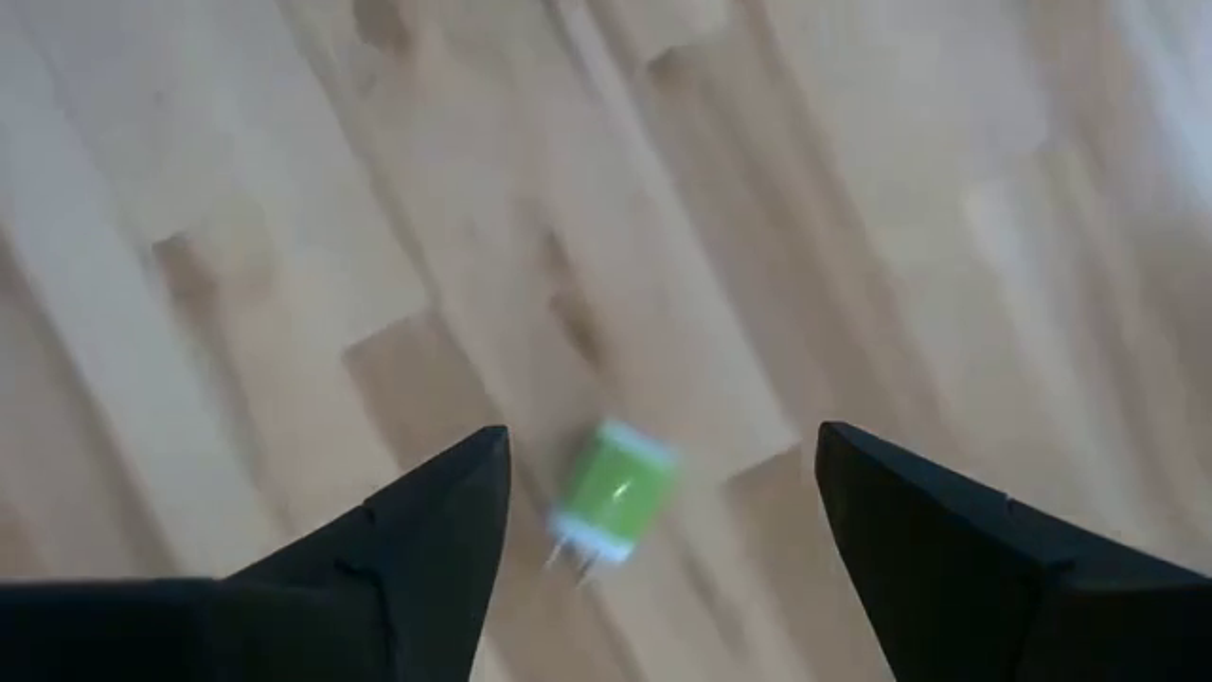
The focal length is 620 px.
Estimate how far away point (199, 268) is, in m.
0.218
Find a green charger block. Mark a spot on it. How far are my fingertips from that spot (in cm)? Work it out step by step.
Where the fingertips would meet: pixel (679, 450), depth ≈ 10.9 cm
Green charger block: pixel (625, 472), depth ≈ 19.1 cm
Forward = object depth - fingertip depth = 19.1 - 10.9 = 8.2 cm
Right of the fingertips ≈ -0.9 cm
Down from the fingertips ≈ 2.1 cm
Distance = √(forward² + right² + down²) = √(8.2² + (-0.9)² + 2.1²) = 8.5 cm
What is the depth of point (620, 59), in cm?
21.3
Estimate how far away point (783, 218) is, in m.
0.215
